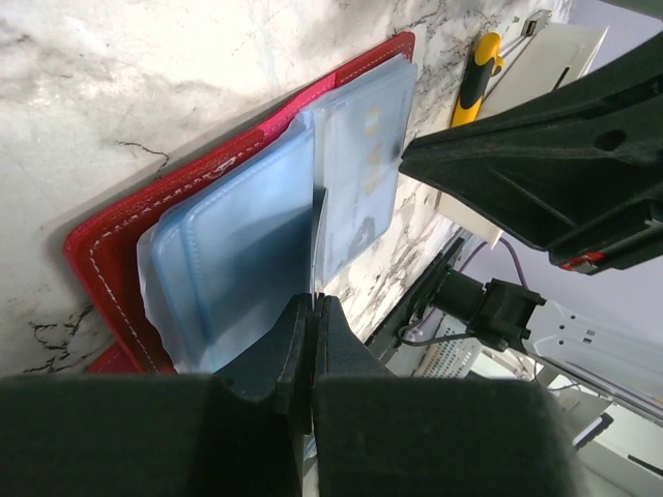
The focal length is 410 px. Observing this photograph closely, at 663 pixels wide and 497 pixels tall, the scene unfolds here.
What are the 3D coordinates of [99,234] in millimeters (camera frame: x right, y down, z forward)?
(-50, -4, 86)

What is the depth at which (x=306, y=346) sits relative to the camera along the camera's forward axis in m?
0.098

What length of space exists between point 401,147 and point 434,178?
0.076 ft

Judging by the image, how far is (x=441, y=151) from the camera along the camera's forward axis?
0.172m

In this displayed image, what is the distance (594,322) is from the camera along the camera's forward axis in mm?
464

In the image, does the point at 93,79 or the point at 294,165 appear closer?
the point at 93,79

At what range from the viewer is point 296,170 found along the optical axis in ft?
0.421

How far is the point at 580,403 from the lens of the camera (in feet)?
2.963

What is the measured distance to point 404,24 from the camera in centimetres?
16.8

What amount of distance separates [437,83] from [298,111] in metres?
0.140

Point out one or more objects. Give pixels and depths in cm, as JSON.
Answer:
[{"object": "card holder", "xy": [108, 243], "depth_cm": 8.9}]

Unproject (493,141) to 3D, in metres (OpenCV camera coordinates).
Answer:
(0.064, -0.045, 0.162)

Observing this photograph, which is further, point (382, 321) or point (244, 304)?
point (382, 321)

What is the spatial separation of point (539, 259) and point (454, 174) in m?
0.718

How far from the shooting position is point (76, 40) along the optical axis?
70 millimetres

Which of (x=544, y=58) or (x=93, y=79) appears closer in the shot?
(x=93, y=79)

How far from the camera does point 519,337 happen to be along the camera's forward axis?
0.500 metres

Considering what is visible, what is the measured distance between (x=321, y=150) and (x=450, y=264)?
48.7cm
